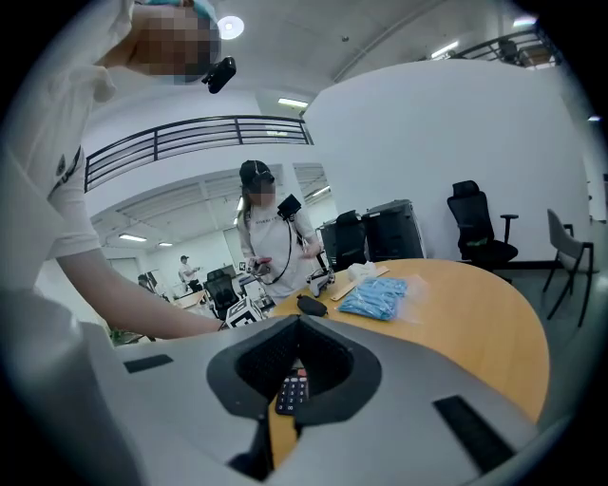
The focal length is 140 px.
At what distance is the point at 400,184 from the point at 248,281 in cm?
277.0

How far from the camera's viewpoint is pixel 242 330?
0.260ft

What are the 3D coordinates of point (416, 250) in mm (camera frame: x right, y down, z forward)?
(1313, 59, 1353)

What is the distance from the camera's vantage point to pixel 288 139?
2697mm

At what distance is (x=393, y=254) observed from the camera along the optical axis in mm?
1445

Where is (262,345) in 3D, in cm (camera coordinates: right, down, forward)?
(-2.1, 5.7, 7.0)

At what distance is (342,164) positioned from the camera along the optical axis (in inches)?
92.27

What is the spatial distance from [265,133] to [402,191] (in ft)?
8.989

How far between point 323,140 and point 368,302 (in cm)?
307.1

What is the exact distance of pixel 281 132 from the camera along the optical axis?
2.635 m

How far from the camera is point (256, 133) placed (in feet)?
7.737

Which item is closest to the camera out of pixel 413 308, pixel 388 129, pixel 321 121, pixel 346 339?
pixel 346 339

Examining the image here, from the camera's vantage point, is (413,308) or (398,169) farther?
(398,169)

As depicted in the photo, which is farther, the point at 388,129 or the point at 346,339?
the point at 388,129

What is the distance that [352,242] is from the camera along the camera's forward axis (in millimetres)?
1731

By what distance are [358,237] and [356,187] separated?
1.122 m

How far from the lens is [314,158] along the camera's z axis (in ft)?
8.874

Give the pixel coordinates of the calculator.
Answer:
(291, 391)
